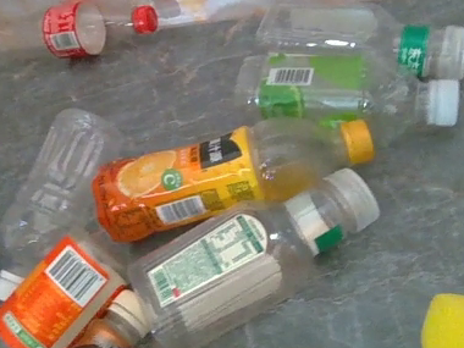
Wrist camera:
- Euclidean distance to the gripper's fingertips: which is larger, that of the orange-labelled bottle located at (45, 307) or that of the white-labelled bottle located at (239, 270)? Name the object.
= orange-labelled bottle
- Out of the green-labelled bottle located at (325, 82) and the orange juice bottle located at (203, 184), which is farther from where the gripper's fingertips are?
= green-labelled bottle
